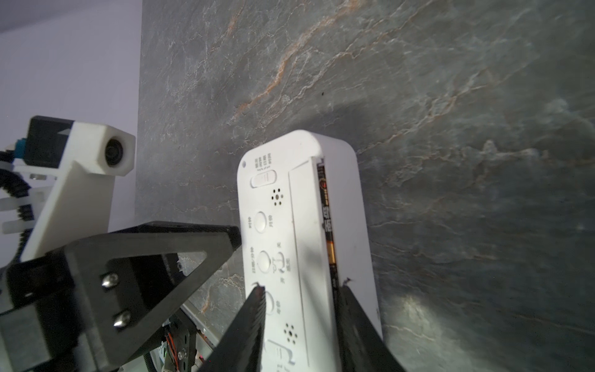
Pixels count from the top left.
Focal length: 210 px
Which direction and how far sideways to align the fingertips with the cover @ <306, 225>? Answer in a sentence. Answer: It's 0.3 cm right.
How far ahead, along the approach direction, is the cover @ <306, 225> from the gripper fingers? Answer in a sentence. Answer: I'd say 1.6 cm.
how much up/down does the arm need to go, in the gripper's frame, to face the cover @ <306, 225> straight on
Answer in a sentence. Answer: Offset is 2.7 cm up.
